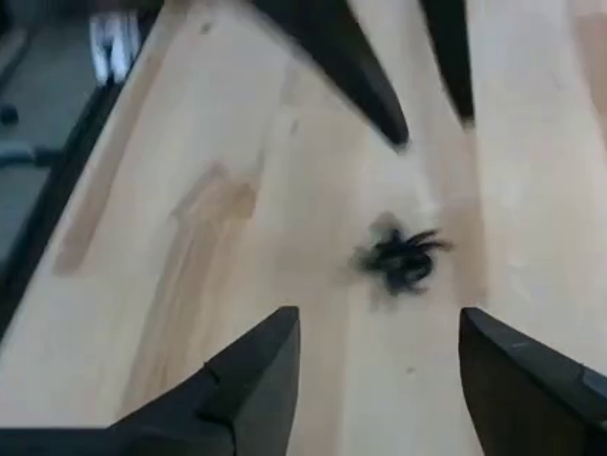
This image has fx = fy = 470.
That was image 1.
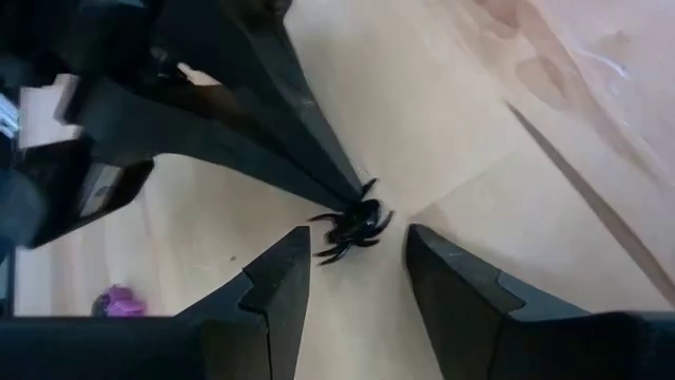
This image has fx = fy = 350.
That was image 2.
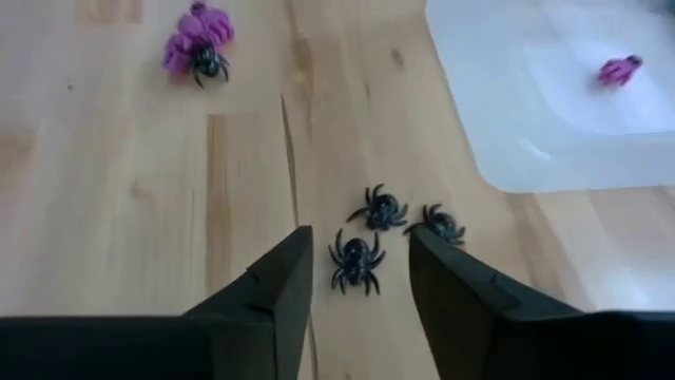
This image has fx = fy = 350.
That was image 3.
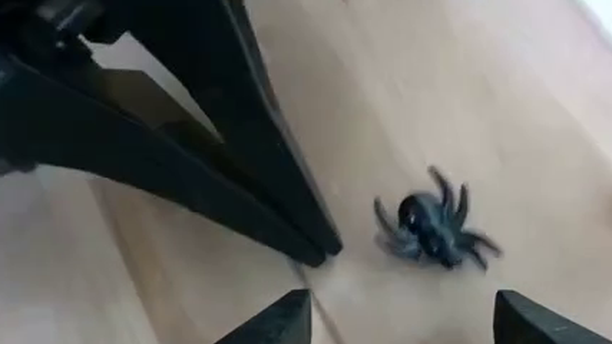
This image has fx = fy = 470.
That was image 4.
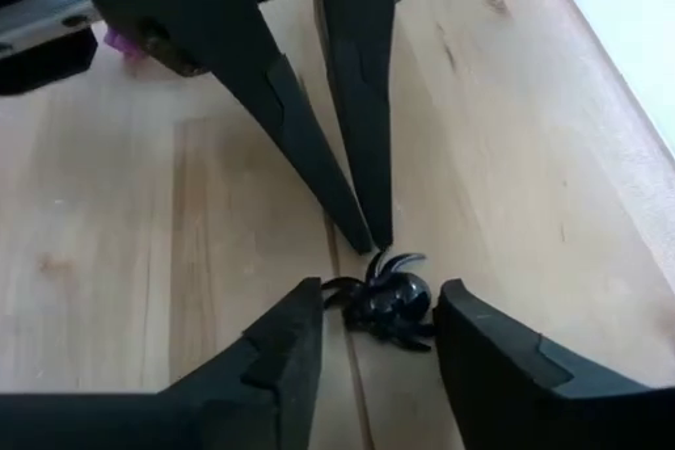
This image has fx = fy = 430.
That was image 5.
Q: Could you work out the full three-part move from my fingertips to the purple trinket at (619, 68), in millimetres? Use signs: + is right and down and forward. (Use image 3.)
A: [+194, -51, +163]
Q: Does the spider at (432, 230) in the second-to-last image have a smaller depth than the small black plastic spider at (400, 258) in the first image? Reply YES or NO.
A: YES
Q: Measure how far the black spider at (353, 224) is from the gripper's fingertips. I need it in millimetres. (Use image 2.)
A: 11
